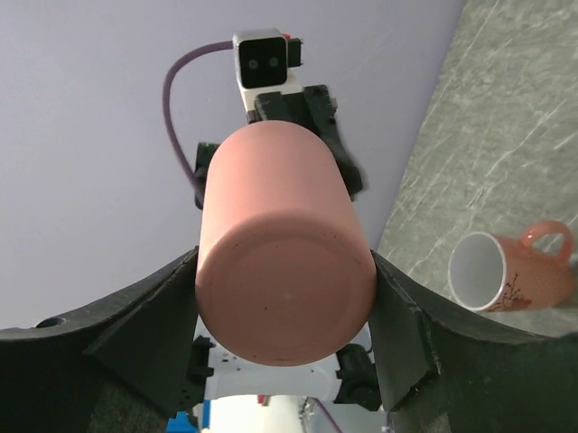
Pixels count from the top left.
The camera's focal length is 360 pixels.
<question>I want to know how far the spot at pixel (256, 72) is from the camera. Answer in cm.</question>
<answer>around 29.8 cm</answer>
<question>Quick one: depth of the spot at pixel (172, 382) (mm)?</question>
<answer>around 108 mm</answer>
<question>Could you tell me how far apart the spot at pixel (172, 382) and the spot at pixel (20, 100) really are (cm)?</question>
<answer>around 69.9 cm</answer>
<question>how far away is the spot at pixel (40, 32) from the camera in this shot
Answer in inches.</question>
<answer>around 22.2 in</answer>
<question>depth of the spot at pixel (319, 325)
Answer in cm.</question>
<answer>around 11.7 cm</answer>
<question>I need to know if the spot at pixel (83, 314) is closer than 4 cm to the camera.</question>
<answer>nope</answer>
